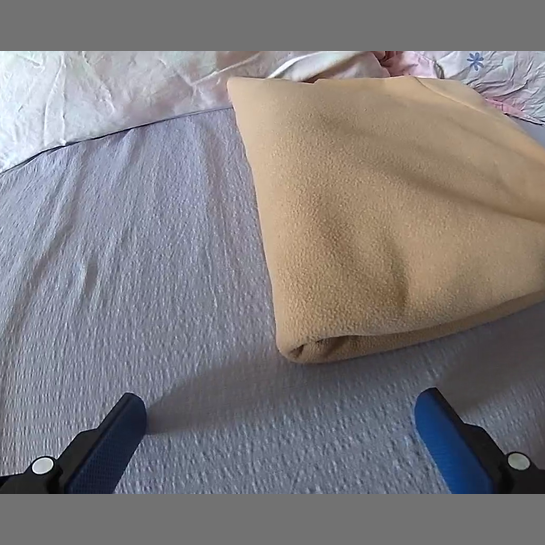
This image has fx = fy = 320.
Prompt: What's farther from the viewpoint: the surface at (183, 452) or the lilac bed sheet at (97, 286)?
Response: the lilac bed sheet at (97, 286)

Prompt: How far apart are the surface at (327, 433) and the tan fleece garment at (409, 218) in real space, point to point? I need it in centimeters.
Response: roughly 9.5cm

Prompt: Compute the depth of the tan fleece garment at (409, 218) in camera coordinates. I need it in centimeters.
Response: roughly 12.9cm

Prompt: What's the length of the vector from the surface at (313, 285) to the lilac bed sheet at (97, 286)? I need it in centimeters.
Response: roughly 12.5cm

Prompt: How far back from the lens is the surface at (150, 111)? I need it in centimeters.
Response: roughly 28.4cm

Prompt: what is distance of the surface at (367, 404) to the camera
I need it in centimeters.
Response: roughly 12.5cm

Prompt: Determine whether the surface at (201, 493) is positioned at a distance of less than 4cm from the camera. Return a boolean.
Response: false

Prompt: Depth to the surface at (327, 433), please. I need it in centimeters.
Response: roughly 11.8cm

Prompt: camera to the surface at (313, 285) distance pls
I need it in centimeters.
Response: roughly 11.6cm

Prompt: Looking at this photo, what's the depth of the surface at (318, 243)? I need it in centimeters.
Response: roughly 12.6cm

